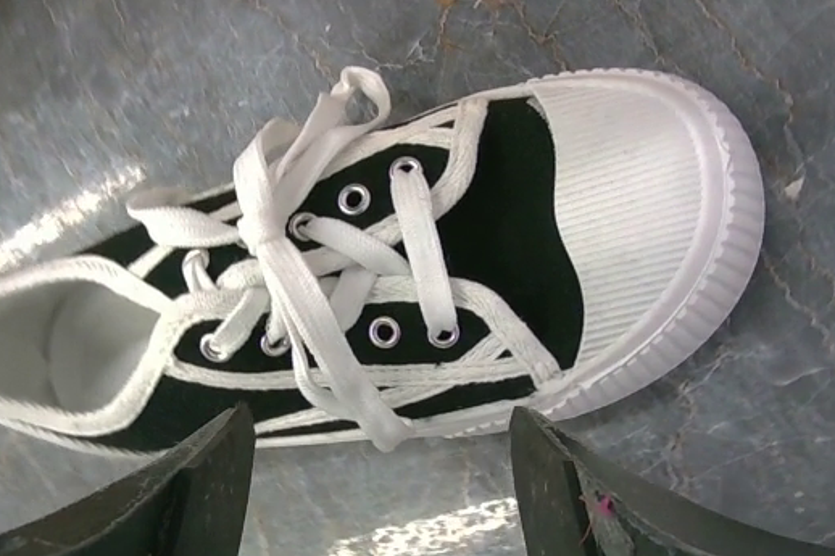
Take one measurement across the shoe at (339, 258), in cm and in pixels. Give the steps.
Physical size: about 19.5 cm
Edges: (44, 263), (758, 253)
Apparent size = sqrt((758 - 44)^2 + (263 - 253)^2) = 714 px
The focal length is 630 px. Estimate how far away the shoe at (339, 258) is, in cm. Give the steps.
Depth = focal length * physical size / apparent size = 630 * 19.5 / 714 = 17.2 cm
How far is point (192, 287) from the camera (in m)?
0.157
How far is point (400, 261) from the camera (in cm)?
16.5
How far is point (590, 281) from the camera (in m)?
0.161
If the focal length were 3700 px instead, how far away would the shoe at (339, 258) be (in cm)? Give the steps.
Depth = focal length * physical size / apparent size = 3700 * 19.5 / 714 = 101.1 cm
